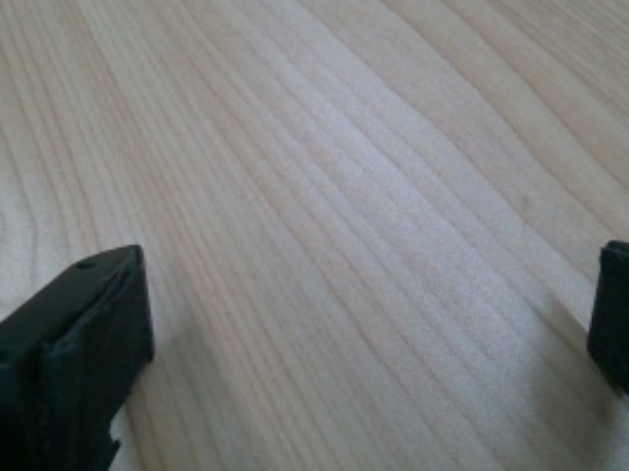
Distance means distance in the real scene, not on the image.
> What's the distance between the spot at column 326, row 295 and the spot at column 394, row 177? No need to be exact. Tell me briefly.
0.03 m or so.
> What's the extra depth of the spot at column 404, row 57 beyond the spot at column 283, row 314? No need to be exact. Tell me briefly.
0.03 m farther.
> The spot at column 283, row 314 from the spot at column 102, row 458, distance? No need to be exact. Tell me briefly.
Roughly 0.04 m in a straight line.
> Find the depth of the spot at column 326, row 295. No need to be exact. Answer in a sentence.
The camera is 0.10 m from the spot at column 326, row 295.
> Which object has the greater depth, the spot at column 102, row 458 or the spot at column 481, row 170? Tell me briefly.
The spot at column 481, row 170 is further away.
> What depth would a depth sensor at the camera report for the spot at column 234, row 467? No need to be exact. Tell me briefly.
0.09 m or so.
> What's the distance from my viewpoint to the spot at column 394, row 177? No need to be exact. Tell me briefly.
I'd say 0.12 m.
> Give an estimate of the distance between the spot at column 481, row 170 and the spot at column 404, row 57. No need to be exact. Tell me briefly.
I get 0.04 m.
